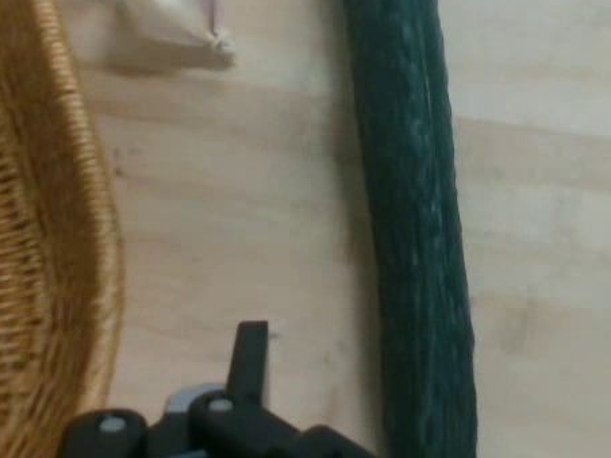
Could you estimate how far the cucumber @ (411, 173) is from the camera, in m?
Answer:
From the viewpoint of this photo, the cucumber @ (411, 173) is 0.319 m away.
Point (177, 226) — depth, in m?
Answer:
Along the camera's viewing axis, point (177, 226) is 0.350 m out.
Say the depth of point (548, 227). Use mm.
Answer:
The camera is separated from point (548, 227) by 343 mm.
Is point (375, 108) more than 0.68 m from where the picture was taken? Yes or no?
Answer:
no
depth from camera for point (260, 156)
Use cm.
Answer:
Looking through the camera, point (260, 156) is about 35.4 cm away.
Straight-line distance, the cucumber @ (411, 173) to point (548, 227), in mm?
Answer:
The cucumber @ (411, 173) and point (548, 227) are 68 mm apart.
